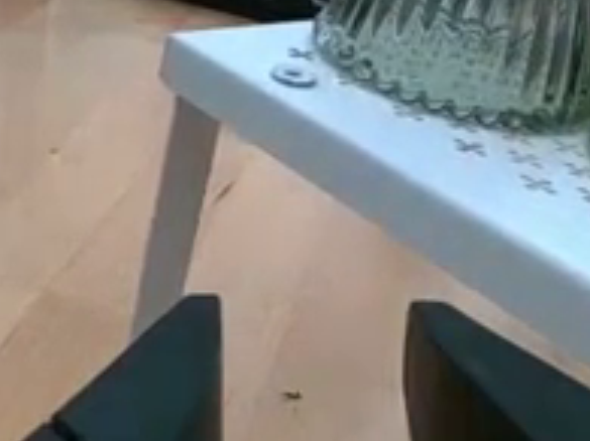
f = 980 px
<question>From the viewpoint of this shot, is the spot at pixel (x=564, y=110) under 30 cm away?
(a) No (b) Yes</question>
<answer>(b) Yes</answer>
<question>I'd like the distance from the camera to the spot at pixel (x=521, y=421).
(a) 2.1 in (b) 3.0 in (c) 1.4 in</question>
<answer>(b) 3.0 in</answer>
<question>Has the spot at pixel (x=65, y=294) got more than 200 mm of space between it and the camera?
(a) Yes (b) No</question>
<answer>(a) Yes</answer>
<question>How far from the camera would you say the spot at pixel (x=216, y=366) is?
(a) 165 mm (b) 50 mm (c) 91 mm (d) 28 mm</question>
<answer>(c) 91 mm</answer>
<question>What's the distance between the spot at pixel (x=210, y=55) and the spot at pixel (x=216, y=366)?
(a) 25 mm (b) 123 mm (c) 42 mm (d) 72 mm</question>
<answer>(b) 123 mm</answer>
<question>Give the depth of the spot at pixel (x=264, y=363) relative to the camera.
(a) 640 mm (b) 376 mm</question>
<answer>(b) 376 mm</answer>
